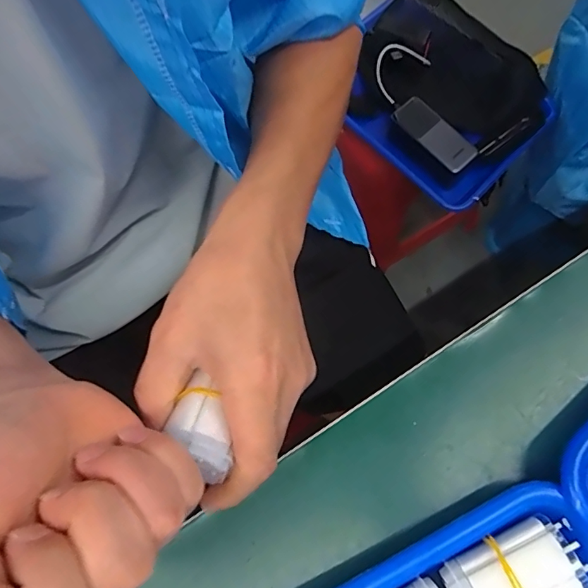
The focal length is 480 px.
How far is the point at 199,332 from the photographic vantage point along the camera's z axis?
9.36 inches

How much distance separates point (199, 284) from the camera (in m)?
0.24

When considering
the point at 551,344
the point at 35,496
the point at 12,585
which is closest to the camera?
the point at 12,585

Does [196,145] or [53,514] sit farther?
[196,145]

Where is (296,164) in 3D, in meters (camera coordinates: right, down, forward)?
(0.002, -0.082, 0.304)

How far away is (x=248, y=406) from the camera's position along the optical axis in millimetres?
227

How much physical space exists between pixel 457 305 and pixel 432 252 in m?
0.16

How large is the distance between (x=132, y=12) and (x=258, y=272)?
13.0 cm

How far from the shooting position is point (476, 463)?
0.26 meters

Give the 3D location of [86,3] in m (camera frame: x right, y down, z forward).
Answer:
(-0.094, -0.133, 0.230)

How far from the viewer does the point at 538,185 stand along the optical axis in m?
0.76

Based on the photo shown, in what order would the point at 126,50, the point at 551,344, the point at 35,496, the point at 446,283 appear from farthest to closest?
the point at 446,283 → the point at 551,344 → the point at 126,50 → the point at 35,496

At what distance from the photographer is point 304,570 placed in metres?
0.25

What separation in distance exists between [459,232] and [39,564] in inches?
41.99

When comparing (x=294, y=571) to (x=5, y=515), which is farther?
(x=294, y=571)

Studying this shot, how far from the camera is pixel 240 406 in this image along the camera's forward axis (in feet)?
0.75

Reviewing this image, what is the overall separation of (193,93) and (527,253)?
920mm

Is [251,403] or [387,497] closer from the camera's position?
[251,403]

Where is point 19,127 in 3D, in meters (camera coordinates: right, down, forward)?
(-0.154, -0.094, 0.287)

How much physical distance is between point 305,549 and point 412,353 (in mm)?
290

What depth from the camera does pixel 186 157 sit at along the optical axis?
1.343 ft

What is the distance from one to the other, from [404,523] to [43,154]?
30.9 cm

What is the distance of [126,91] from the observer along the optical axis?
30.9cm
